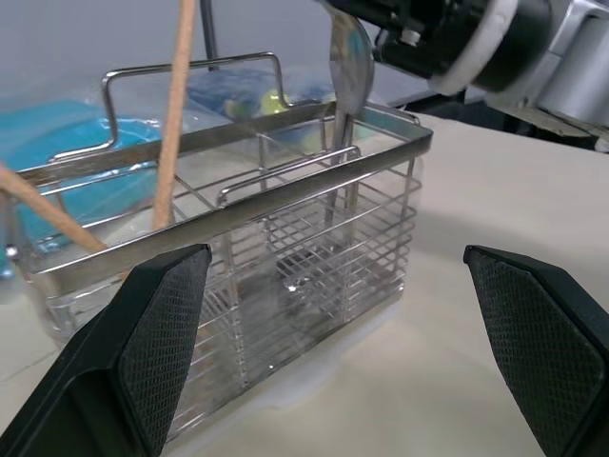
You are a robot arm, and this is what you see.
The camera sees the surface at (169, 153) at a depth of 190 mm.
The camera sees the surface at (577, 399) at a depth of 60 mm.
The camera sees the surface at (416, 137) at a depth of 202 mm.
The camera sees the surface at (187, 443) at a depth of 206 mm.
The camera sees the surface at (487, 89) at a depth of 195 mm.
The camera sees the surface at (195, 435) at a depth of 209 mm.
